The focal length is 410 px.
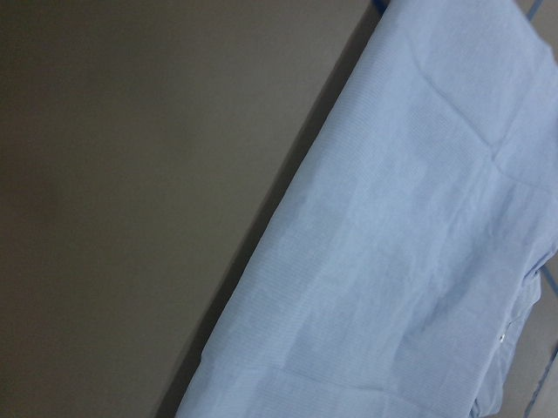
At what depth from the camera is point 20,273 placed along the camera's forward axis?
0.705 feet

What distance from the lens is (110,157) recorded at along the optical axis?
23.1cm

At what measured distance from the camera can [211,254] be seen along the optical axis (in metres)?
0.272

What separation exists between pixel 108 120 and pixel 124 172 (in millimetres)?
30

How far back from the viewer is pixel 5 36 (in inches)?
7.83

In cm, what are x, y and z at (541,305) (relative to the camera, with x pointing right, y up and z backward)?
(35.3, -12.6, -54.3)

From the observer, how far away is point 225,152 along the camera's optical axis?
270 mm

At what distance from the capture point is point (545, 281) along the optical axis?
534mm

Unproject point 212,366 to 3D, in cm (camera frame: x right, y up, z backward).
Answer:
(-4.5, -10.3, -27.0)

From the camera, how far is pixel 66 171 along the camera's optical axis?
0.221 metres

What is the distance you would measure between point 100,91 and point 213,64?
71mm

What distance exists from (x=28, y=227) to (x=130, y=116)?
0.268 feet

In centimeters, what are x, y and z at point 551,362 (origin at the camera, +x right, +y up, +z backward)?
(39.6, -22.1, -58.7)

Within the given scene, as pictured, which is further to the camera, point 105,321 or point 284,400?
point 284,400

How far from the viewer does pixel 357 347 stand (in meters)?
0.341

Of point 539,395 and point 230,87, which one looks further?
point 539,395

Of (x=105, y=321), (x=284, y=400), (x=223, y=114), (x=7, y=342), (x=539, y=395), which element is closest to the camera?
(x=7, y=342)

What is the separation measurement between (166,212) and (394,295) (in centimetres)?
21.4

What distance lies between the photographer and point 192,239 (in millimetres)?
264

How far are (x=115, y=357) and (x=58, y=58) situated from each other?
0.173 meters

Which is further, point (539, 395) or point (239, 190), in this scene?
point (539, 395)

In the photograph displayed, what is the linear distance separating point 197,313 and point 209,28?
0.606ft

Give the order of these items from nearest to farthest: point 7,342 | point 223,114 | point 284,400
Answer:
point 7,342, point 223,114, point 284,400
